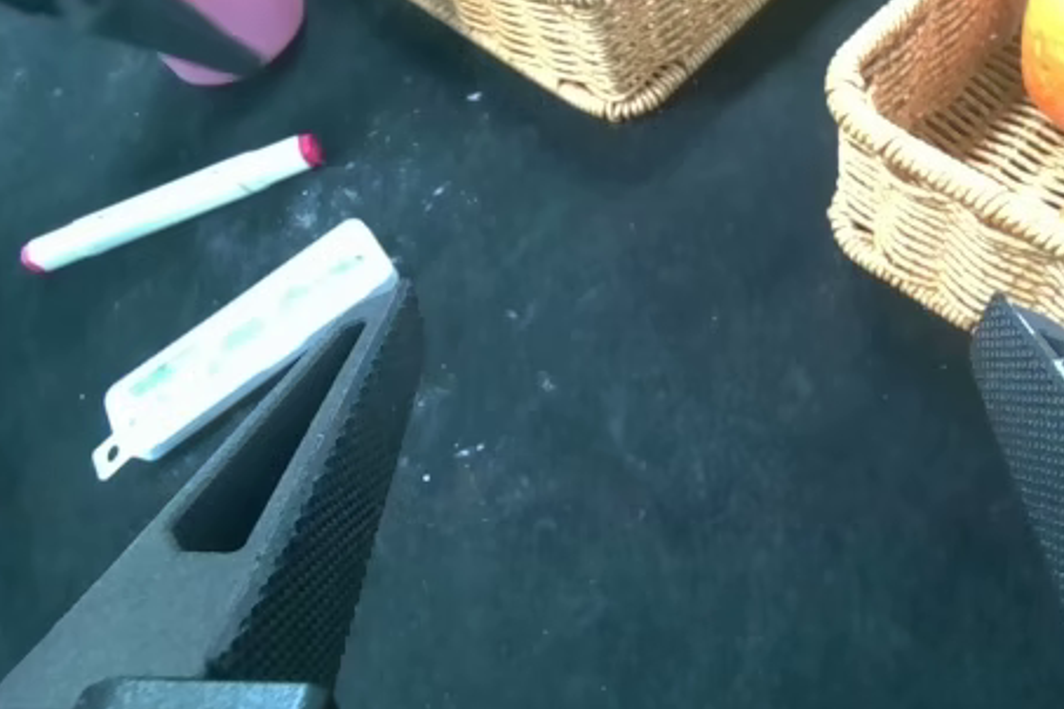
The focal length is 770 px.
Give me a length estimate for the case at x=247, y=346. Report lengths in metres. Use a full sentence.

In the real world, the longest dimension of the case at x=247, y=346 is about 0.147 metres.

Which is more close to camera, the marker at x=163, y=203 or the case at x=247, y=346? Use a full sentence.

In the depth comparison of the marker at x=163, y=203 and the case at x=247, y=346, the closer one is the case.

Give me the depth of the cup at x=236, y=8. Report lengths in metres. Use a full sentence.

Relative to the camera, the cup at x=236, y=8 sits at a depth of 0.375 metres.

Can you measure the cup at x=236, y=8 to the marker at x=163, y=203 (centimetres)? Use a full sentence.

distance from the cup at x=236, y=8 to the marker at x=163, y=203 is roughly 10.5 centimetres

